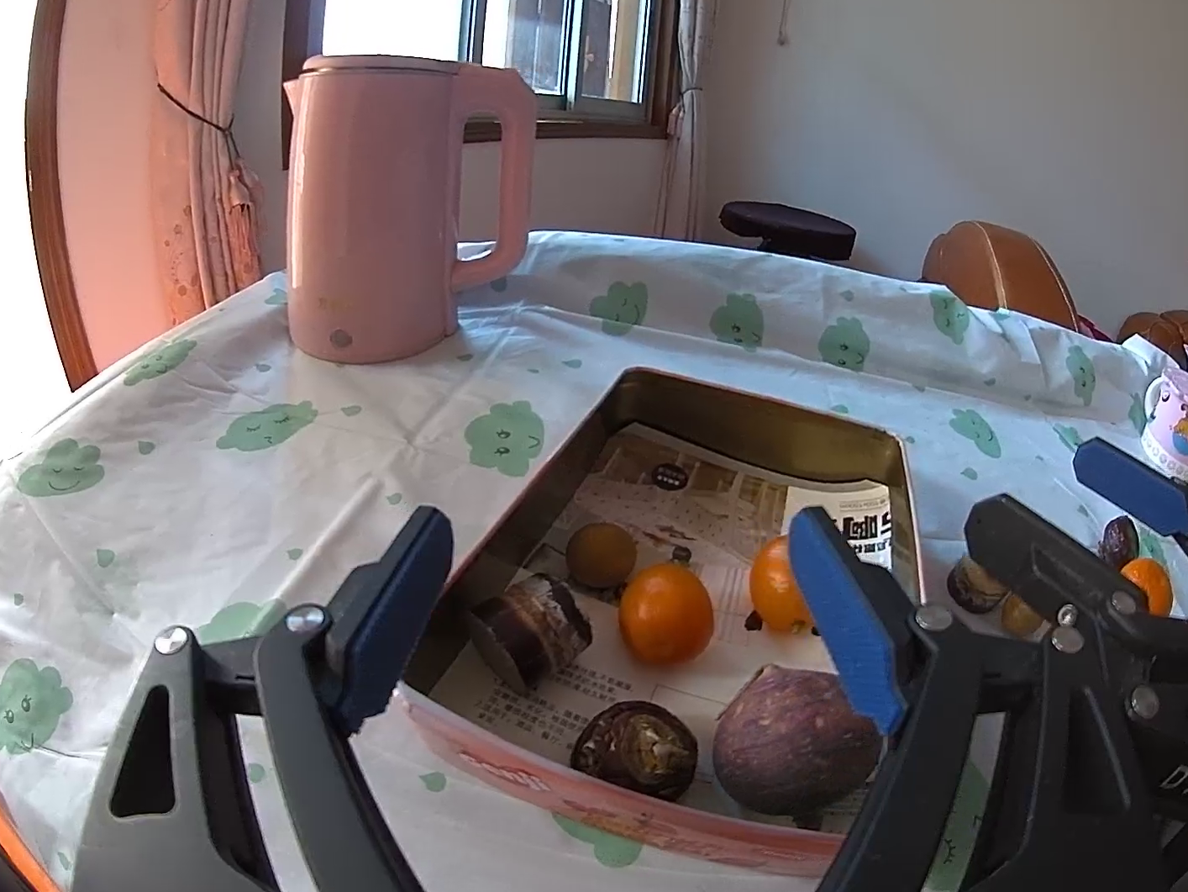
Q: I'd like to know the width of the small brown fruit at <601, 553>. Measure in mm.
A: 28 mm, roughly.
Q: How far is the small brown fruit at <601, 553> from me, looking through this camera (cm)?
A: Its depth is about 18.7 cm.
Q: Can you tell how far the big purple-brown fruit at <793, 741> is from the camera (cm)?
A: Its depth is about 9.8 cm.
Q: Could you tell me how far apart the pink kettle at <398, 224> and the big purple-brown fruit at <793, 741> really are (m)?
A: Around 0.350 m.
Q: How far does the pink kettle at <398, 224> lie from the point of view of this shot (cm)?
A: I'd estimate 31.7 cm.
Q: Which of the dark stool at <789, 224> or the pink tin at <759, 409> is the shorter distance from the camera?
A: The pink tin is closer.
